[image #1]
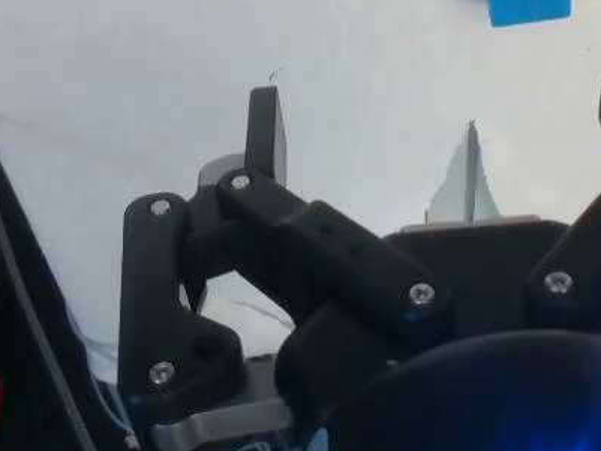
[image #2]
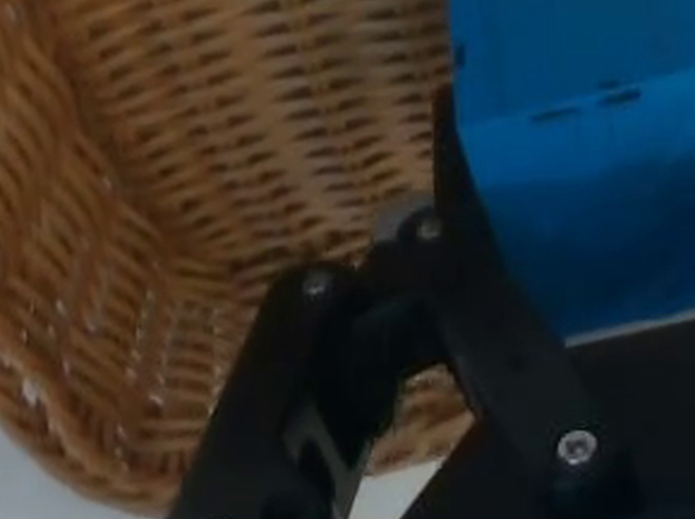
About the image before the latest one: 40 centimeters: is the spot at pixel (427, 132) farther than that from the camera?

Yep.

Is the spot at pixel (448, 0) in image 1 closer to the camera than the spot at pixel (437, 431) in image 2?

Nope.

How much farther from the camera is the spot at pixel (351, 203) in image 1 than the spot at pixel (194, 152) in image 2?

42.9 centimeters.

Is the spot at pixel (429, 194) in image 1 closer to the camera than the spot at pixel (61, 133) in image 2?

Nope.

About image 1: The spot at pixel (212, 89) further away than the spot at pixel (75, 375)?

Nope.

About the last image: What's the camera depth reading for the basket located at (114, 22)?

~31.9 centimeters.

